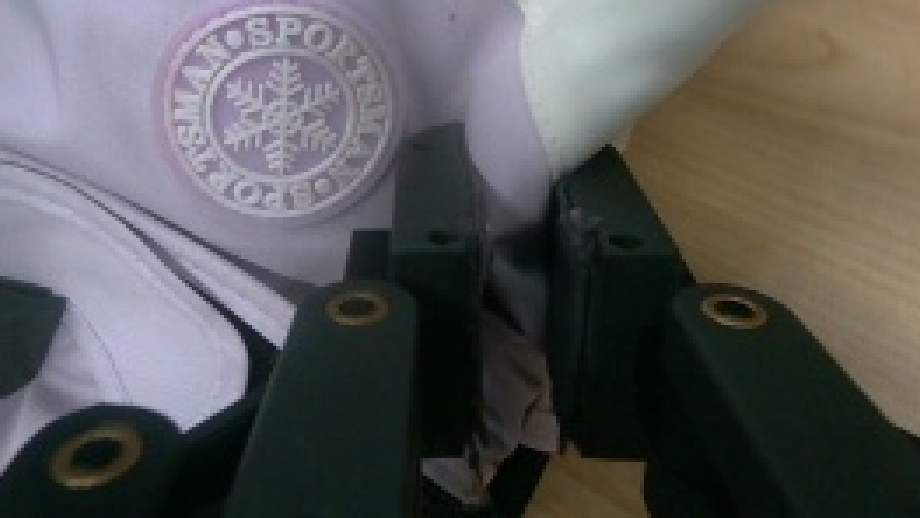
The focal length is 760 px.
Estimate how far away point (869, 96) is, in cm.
16.8
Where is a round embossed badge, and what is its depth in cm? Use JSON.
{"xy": [281, 103], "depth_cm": 8.4}
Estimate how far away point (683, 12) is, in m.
0.083
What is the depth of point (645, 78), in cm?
8.7
